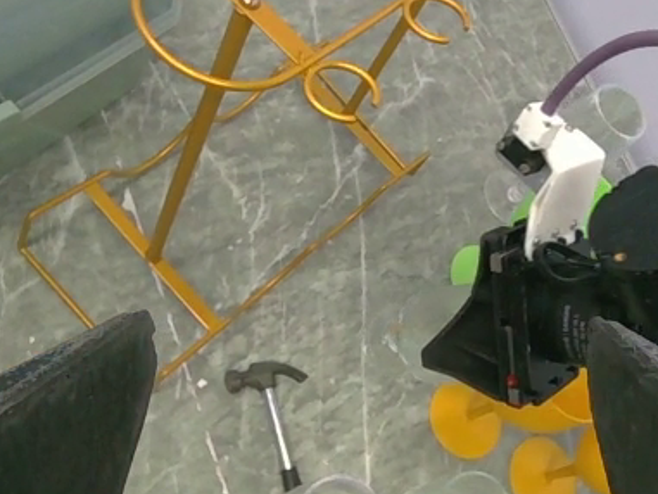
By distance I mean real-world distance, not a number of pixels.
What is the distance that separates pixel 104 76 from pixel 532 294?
0.37m

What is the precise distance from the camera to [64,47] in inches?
20.17

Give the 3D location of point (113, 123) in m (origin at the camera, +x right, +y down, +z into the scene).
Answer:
(-0.184, -0.106, 0.661)

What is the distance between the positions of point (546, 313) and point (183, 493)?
0.32 m

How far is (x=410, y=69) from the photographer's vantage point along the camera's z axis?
2.704 ft

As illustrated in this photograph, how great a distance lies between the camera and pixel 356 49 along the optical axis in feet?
2.65

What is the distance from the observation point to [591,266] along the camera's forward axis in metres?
0.39

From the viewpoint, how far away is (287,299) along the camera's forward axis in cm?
65.7

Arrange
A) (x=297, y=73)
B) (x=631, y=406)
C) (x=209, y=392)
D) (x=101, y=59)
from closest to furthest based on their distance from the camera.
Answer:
(x=631, y=406) < (x=297, y=73) < (x=101, y=59) < (x=209, y=392)

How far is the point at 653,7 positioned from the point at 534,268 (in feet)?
2.16

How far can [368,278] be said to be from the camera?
0.70 meters

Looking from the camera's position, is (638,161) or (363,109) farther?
(638,161)

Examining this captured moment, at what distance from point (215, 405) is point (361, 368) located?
0.439 feet

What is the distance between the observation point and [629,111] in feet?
2.17

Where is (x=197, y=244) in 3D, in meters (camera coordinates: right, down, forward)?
(-0.109, -0.002, 0.647)

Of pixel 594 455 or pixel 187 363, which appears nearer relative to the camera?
pixel 187 363

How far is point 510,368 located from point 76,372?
323 millimetres

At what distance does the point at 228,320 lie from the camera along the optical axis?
584 millimetres

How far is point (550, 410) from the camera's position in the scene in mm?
680

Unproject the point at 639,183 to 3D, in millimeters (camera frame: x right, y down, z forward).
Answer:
(137, -28, 315)

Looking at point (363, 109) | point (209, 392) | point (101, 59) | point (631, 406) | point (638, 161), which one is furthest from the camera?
point (638, 161)

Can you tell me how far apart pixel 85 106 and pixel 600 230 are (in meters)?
0.44
